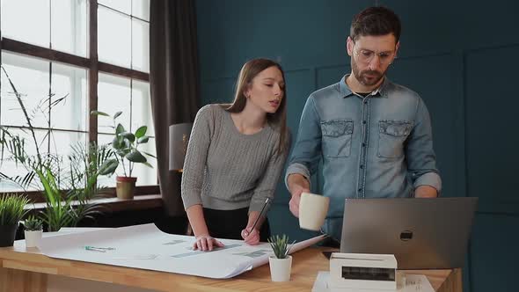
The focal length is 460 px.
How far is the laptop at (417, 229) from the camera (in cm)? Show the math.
Opposite edges: (341, 235), (470, 232)
Physical size ≈ 29.8 cm
Size in pixels = √((470 - 341)² + (235 - 232)²) = 129 px
Depth = focal length · physical size / size in pixels = 460 · 29.8 / 129 = 106.3 cm
